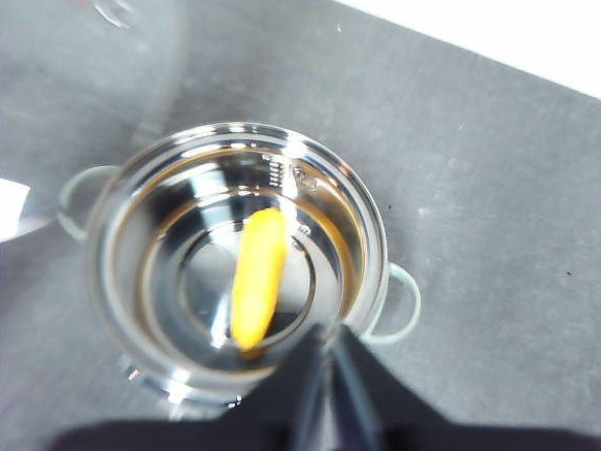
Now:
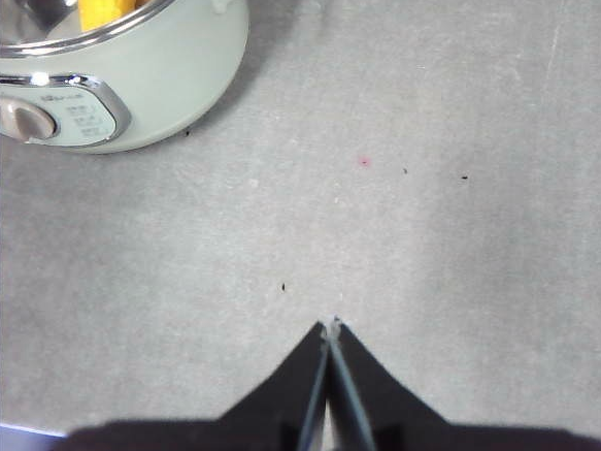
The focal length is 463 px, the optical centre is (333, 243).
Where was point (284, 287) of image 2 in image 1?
out of view
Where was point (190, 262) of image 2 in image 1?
out of view
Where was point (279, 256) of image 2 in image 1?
out of view
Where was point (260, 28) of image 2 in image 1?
hidden
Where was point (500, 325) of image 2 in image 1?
out of view
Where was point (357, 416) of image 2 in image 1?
on the gripper
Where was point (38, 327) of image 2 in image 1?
out of view
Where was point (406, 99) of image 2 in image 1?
[489, 396]
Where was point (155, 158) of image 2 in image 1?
hidden
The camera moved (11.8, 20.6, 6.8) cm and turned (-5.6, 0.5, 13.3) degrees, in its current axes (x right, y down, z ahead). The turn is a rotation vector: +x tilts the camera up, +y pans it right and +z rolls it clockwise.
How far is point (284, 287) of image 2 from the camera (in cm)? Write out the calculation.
Same point in image 1: out of view, so can't triangulate
Depth by eye ≈ 37.8 cm
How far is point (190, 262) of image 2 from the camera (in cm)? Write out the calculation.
Same point in image 1: out of view, so can't triangulate
Depth by eye ≈ 37.8 cm
